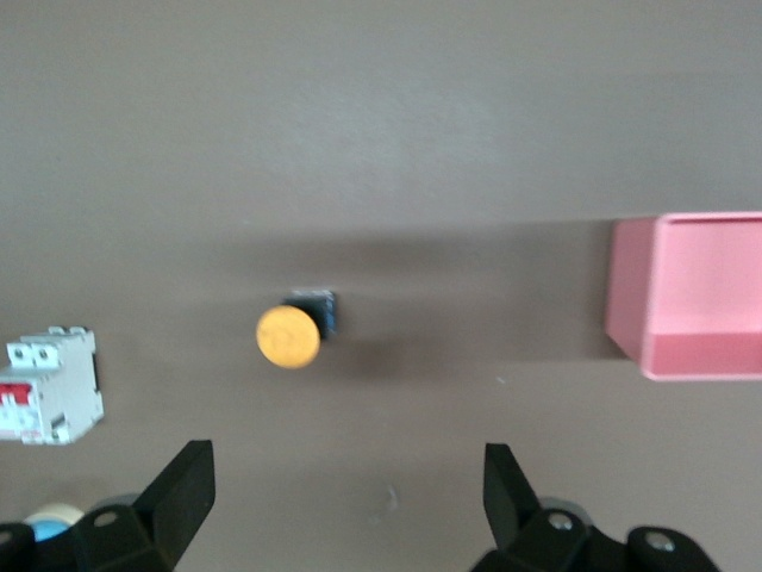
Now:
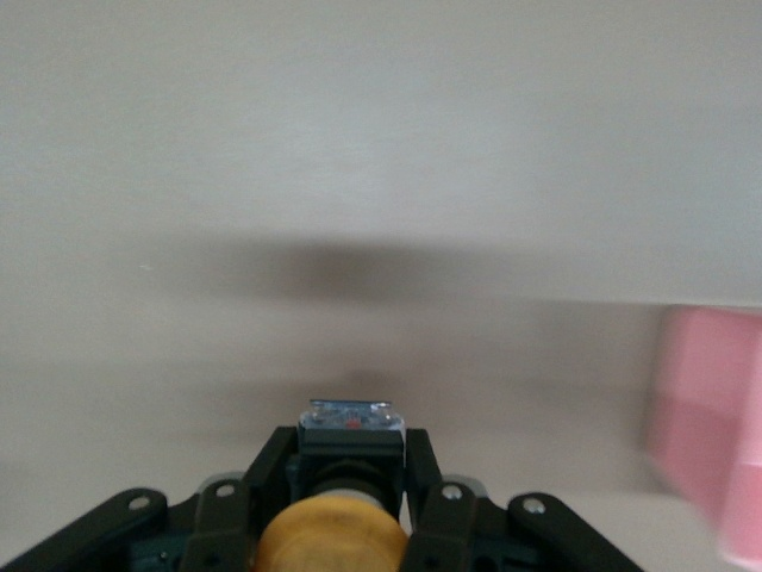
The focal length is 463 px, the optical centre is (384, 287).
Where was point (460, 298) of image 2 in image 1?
[458, 229]
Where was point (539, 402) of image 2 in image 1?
[522, 298]
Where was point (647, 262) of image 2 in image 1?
[589, 192]
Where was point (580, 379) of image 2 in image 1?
[549, 280]
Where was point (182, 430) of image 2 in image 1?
hidden
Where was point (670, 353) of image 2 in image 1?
[613, 256]
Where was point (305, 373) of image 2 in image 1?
[357, 291]
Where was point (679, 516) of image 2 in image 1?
[632, 375]
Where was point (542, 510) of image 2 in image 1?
on the gripper
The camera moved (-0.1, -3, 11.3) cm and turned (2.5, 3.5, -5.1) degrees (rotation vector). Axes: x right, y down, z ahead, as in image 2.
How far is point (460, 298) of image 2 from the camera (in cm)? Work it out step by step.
In image 1: (458, 229)
Lens distortion: small
With the camera's turn undone = (458, 229) rotated by (-2.5, -3.5, 5.1) degrees = (433, 255)
Disparity in y = 255 − 298 = -43 px
Pixels from centre = 255 − 287 = -32 px
Depth = (focal length × move down − pixels from centre × move ahead) ÷ disparity = (463 × (-3) − (-32) × 11.3) ÷ (-43) = (-1389 − (-361.6)) ÷ (-43) = -1027.4 ÷ (-43) = 23.9 cm
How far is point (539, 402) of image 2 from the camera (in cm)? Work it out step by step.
In image 1: (522, 298)
Lens distortion: small
With the camera's turn undone = (522, 298) rotated by (-2.5, -3.5, 5.1) degrees = (490, 329)
Disparity in y = 329 − 402 = -73 px
Pixels from centre = 329 − 287 = 42 px
Depth = (focal length × move down − pixels from centre × move ahead) ÷ disparity = (463 × (-3) − 42 × 11.3) ÷ (-73) = (-1389 − 474.6) ÷ (-73) = -1863.6 ÷ (-73) = 25.5 cm
